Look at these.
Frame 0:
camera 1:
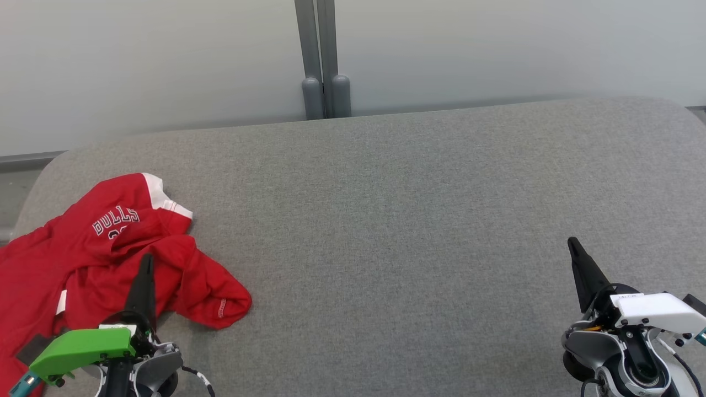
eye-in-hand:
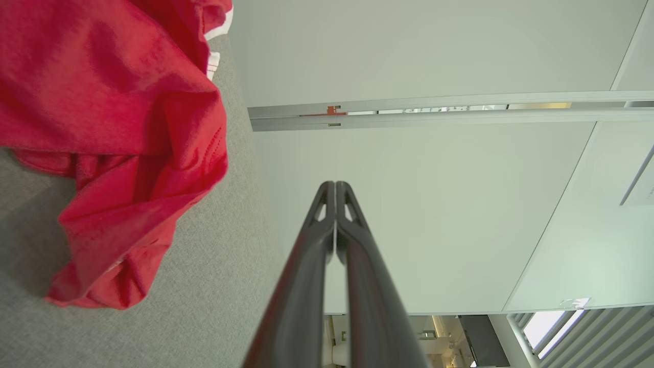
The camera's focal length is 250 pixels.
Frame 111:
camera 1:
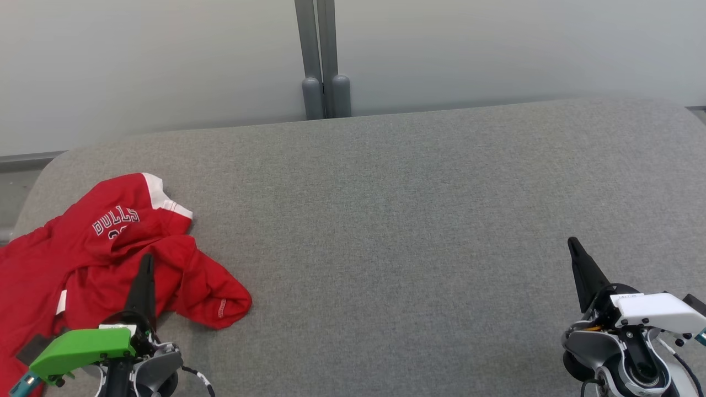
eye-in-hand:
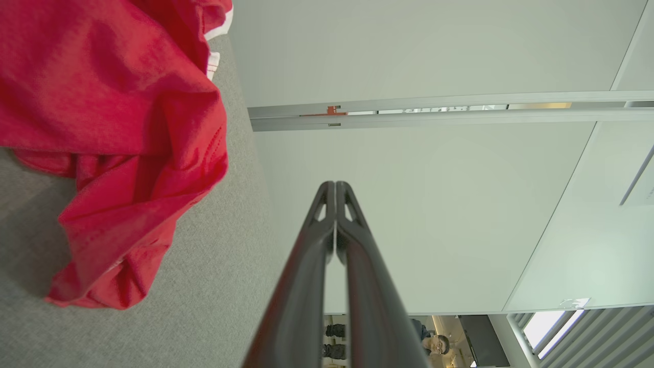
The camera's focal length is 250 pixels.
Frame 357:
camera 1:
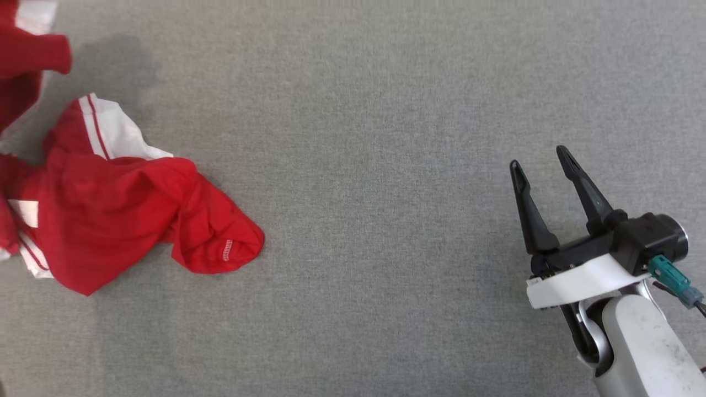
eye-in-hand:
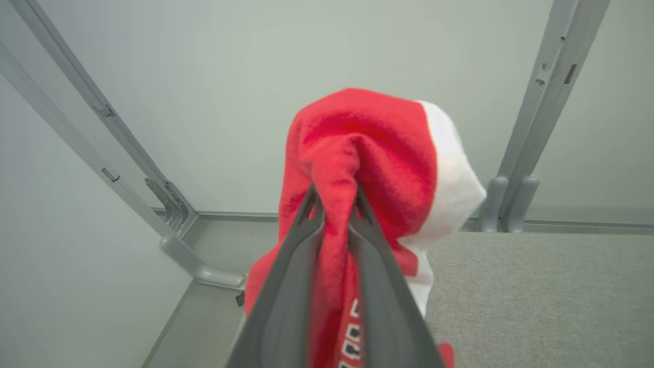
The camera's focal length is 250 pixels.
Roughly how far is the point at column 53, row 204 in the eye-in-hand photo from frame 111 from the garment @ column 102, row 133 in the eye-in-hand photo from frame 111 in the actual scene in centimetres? 5.0 centimeters
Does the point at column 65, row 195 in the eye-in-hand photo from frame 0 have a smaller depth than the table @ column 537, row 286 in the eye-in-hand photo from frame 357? yes
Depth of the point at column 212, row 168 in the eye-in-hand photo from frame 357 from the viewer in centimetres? 73.8 centimeters
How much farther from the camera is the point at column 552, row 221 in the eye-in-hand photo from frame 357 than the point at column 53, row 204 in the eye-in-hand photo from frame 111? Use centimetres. 53.0 centimeters
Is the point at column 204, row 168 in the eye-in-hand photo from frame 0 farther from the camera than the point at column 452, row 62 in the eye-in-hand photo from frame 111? no
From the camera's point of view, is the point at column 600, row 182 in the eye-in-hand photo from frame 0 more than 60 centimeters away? yes
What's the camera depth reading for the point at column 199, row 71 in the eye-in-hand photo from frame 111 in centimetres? 12.6 centimeters
